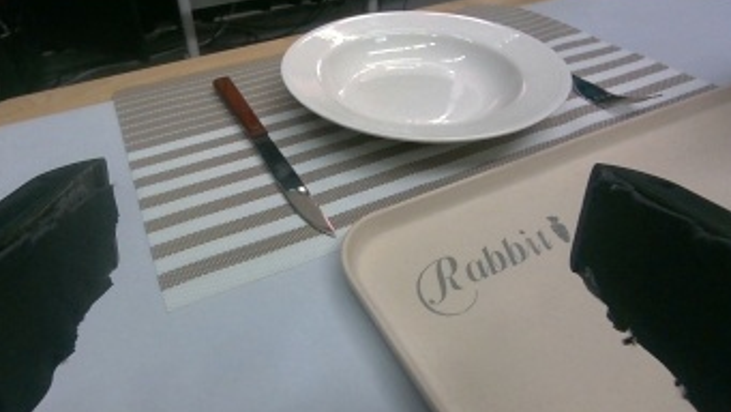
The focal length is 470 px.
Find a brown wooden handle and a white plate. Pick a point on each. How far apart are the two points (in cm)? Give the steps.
Brown wooden handle: at (228, 93), depth ≈ 38.6 cm
White plate: at (431, 78), depth ≈ 39.6 cm
Gap across the image ≈ 17.2 cm
Depth gap = 39.6 − 38.6 = 1.0 cm
Total distance = √(gap across the image² + depth gap²) = √(17.2² + 1.0²) = 17.2 cm
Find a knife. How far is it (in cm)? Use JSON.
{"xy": [292, 187], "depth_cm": 30.0}
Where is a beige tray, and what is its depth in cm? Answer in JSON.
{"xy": [509, 348], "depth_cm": 20.5}
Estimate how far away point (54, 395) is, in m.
0.201
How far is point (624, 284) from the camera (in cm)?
7.5
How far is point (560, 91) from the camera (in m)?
0.315
